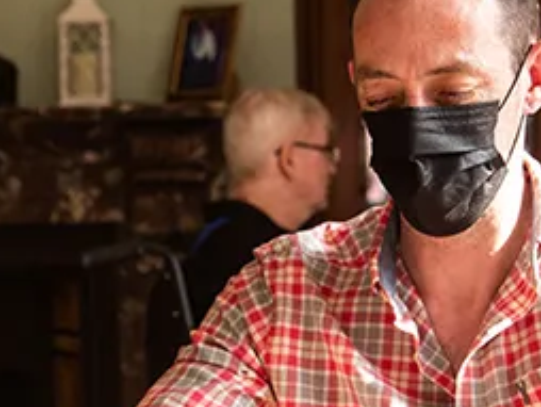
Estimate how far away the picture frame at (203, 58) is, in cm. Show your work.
Edges: (207, 5), (199, 101)
True size ≈ 27.3 cm
Size in the image = sqrt((207 - 199)^2 + (101 - 5)^2) = 96 px
Focal length ≈ 1590 px
Distance from the camera = focal length * true size / size in the image = 1590 * 27.3 / 96 = 452.2 cm
